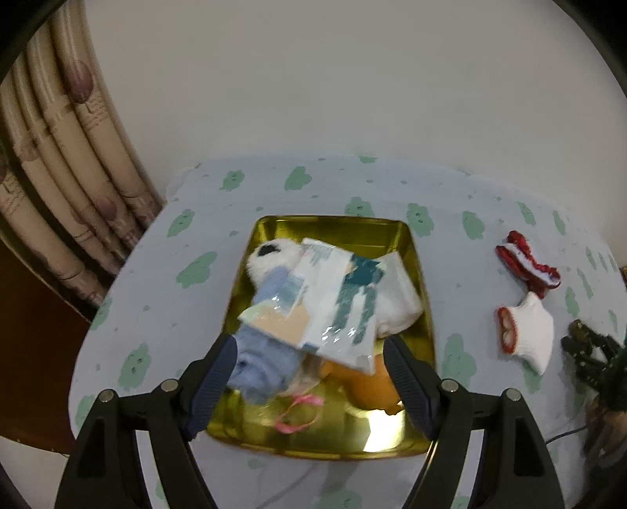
If I'm looking through this camera, how far away is point (187, 139)?
A: 237 mm
B: 122 mm
C: 63 mm
D: 458 mm
Answer:
D
Which is farther from the spot the photo was taken from, point (214, 291) or point (326, 85)?
A: point (214, 291)
B: point (326, 85)
Answer:
B
How far into the scene is point (271, 257), counting from the camera?
A: 242 mm
B: 353 mm
Answer:
A
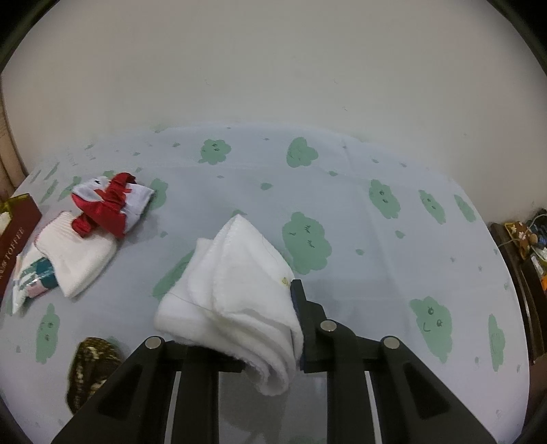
If I'm looking through this camera, how far away is point (174, 309)?
A: 109 mm
B: 168 mm
C: 71 mm
D: 46 mm
Answer:
C
Which is farther from the spot the photo was taken from, point (240, 275) or point (110, 261)?
A: point (240, 275)
B: point (110, 261)
Answer:
B
How far into the scene is point (103, 294), counting from the camera?
A: 68 mm
B: 139 mm
Answer:
B
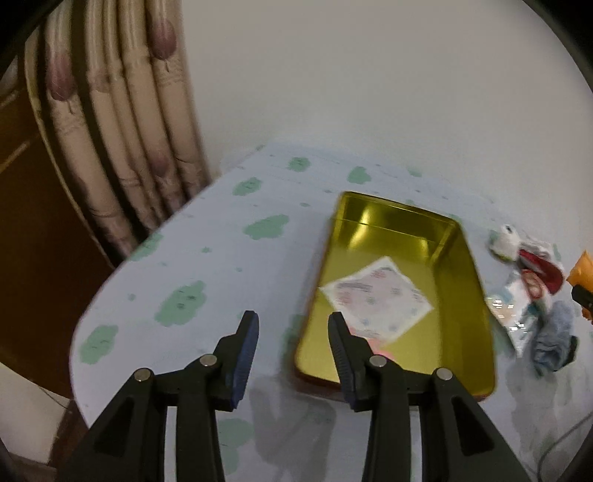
If I'm looking through this camera, how far away is point (259, 287)?
A: 245 mm
B: 33 mm
C: 125 mm
D: 64 mm
Answer:
A
Which is farther from the spot the photo was taken from, point (294, 287) or point (136, 118)?
A: point (136, 118)
B: point (294, 287)
Answer:
A
How far into the scene is point (258, 294), counting from the camera?
A: 239 mm
B: 64 mm
C: 124 mm
Answer:
A
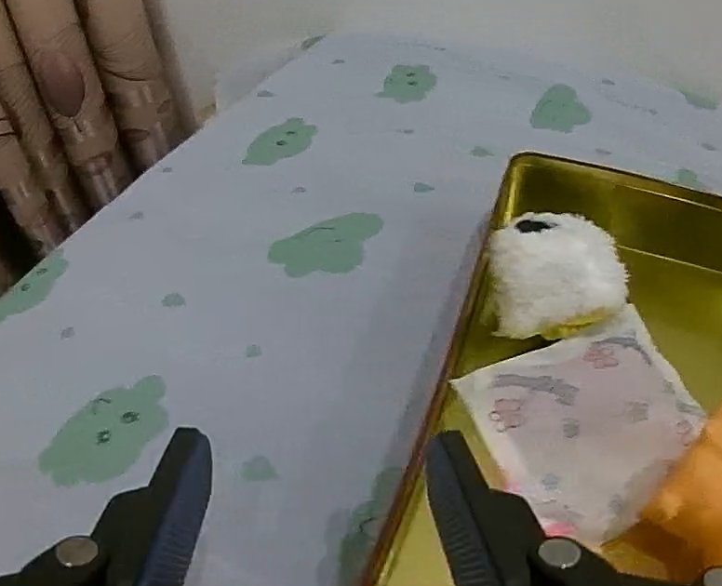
If I'm looking through this camera, how far away is point (306, 422)?
A: 236 mm
B: 160 mm
Answer:
A
Which is farther from the spot the photo was taken from, point (514, 166) or point (512, 517)?
A: point (512, 517)
B: point (514, 166)
Answer:
B
How far into the scene is point (180, 561), counting from the camera?
A: 46 mm
B: 86 mm
Answer:
B
